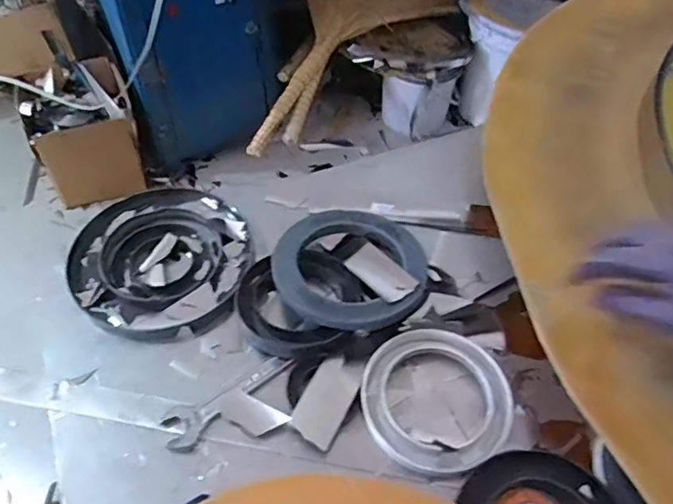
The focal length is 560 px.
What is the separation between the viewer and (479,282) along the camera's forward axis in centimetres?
60.4

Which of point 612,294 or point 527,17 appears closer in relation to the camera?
point 612,294

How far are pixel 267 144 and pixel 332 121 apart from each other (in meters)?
0.345

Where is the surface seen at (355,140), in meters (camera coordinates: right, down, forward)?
(0.064, -0.380, 1.908)

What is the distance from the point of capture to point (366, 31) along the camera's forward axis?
1728 millimetres

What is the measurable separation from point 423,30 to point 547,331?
4.713ft

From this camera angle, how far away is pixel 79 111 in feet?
5.009

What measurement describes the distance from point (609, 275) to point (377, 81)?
1.603 meters

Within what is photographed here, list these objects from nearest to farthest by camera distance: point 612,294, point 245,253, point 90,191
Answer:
point 612,294, point 245,253, point 90,191

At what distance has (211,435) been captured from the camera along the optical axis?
0.493m

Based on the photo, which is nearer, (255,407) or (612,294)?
(612,294)

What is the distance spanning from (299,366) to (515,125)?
36.8 cm

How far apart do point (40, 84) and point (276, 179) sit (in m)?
0.690

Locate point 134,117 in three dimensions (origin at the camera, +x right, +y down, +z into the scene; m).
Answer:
(-0.569, -0.378, 1.586)

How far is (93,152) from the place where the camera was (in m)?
1.555

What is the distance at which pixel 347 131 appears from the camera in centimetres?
193.8

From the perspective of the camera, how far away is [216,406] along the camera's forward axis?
1.669ft

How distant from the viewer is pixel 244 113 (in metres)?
1.632

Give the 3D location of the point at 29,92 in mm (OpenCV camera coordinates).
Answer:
(-829, -431, 1518)

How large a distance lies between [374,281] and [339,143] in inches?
52.48

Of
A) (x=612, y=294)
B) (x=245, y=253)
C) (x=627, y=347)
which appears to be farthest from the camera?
(x=245, y=253)

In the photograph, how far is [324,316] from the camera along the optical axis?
1.782 ft

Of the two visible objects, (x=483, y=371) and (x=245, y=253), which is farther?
(x=245, y=253)
